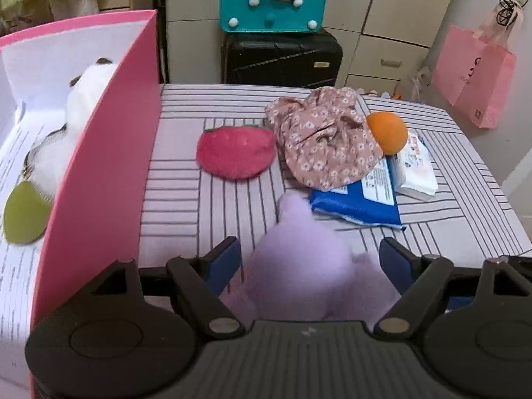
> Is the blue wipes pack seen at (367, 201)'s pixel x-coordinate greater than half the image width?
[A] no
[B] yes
B
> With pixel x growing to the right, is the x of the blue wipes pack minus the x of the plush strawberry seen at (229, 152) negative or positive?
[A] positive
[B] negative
A
